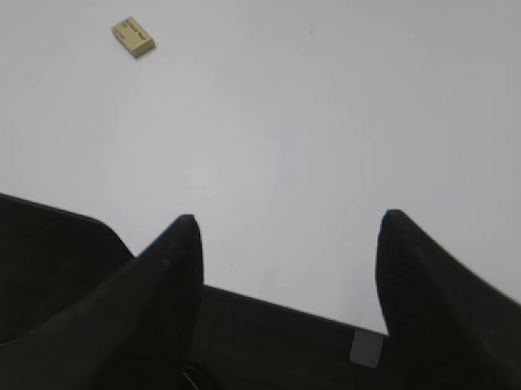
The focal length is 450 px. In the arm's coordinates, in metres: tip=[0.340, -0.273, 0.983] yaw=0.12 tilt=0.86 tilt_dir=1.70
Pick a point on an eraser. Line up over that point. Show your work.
Eraser: pixel (130, 32)
Going straight down, the gripper lands at: (291, 319)
Gap right in the image ≈ -0.132 m
Gap up in the image ≈ 0.225 m
Image right, in the arm's axes = (cos(yaw), sin(yaw)) = (cos(0.12), sin(0.12)) = (0.993, 0.120)
Image up, in the arm's axes = (-sin(yaw), cos(yaw)) = (-0.120, 0.993)
Move = gap right · image right + gap up · image up = -0.132 · (0.993, 0.120) + 0.225 · (-0.120, 0.993) = (-0.158, 0.208) m
Goal = tip + move = (0.340, -0.273) + (-0.158, 0.208) = (0.182, -0.065) m
Distance to move = √((-0.158)² + 0.208²) = 0.261 m
Lined up before the move (within 0.02 m)? 0.261 ≥ 0.02, so no
